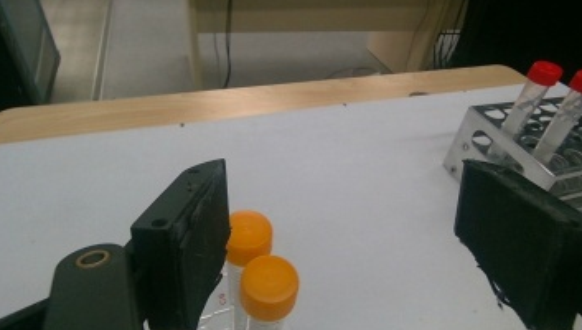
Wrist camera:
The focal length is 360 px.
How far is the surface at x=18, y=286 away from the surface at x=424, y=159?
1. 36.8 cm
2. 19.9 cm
1. 36.8 cm
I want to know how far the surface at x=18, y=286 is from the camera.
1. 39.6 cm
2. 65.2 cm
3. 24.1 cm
3. 24.1 cm
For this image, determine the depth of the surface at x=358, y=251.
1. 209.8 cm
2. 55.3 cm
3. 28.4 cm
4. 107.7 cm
3. 28.4 cm
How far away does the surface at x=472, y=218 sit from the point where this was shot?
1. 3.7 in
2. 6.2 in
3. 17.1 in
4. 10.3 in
1. 3.7 in
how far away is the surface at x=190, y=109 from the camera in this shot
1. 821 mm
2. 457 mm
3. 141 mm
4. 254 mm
2. 457 mm
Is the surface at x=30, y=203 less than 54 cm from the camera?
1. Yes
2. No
1. Yes
